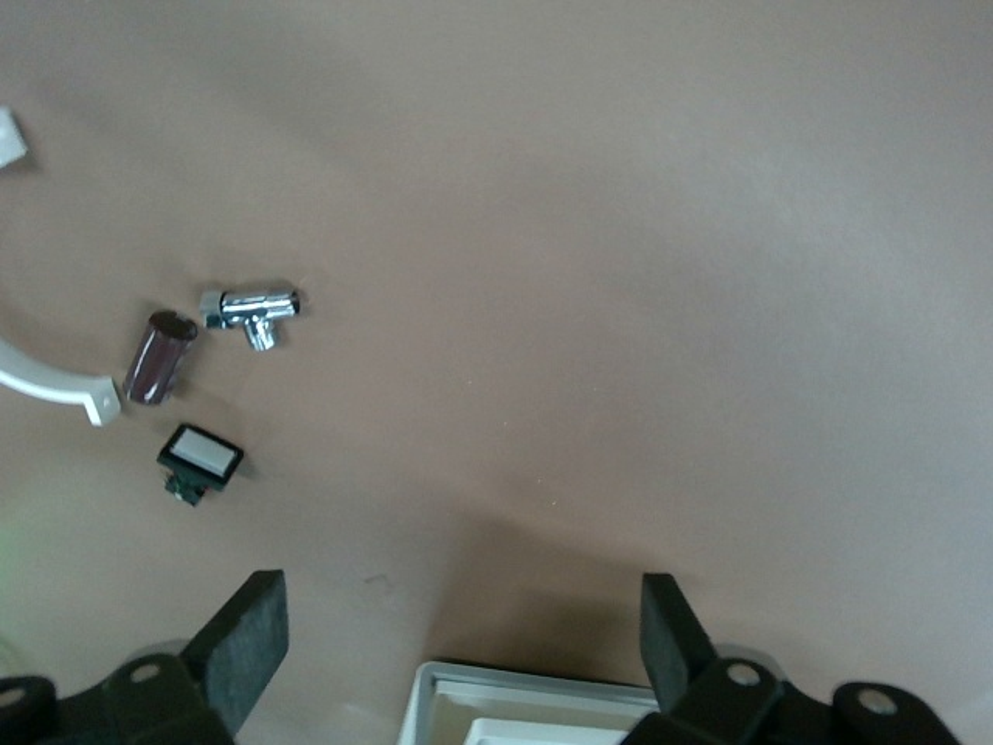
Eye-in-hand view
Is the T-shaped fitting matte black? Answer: No, the T-shaped fitting is shiny silver.
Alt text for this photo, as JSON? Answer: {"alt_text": "Small objects and part of a white container on a beige surface, with two dark gripper fingers at the bottom"}
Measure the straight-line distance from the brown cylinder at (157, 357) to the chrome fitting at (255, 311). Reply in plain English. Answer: distance from the brown cylinder at (157, 357) to the chrome fitting at (255, 311) is roughly 7.3 cm
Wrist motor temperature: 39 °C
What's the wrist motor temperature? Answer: 39 °C
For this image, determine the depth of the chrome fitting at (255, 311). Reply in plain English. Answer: The distance from the camera to the chrome fitting at (255, 311) is 37.7 cm.
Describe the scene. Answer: A few small objects lie on the left of a plain beige surface, including a shiny metal T-shaped fitting, a dark brown cylinder and a curved white piece. Two dark gripper fingers reach in from the bottom, with part of a pale container between them. The right side of the surface is mostly empty.
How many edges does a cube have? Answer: A cube has 12 edges.
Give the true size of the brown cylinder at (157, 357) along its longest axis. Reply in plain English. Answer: The longest measurement of the brown cylinder at (157, 357) is around 6.7 cm.
